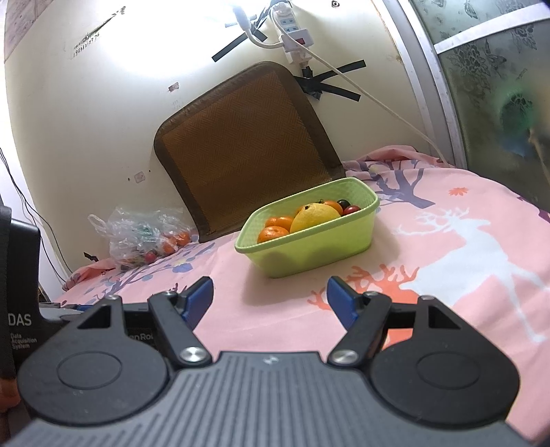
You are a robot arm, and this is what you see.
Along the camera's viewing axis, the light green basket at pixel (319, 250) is 0.27 meters out.
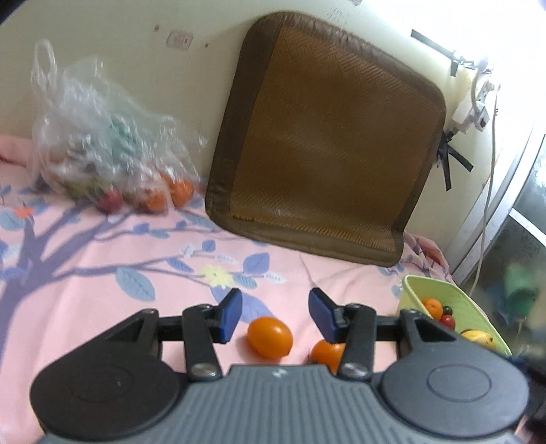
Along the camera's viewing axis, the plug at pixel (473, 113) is 0.33 meters out.
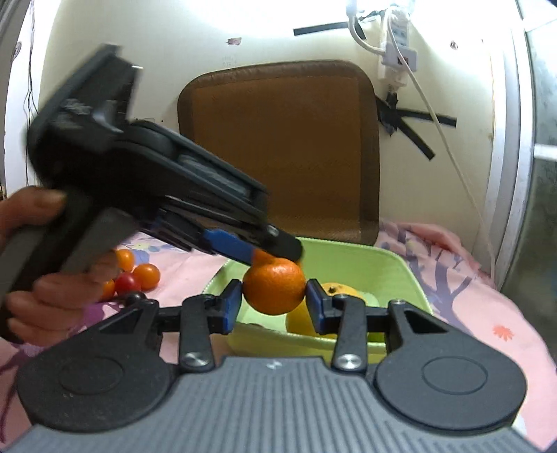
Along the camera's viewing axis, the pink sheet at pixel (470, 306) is 0.24 meters out.
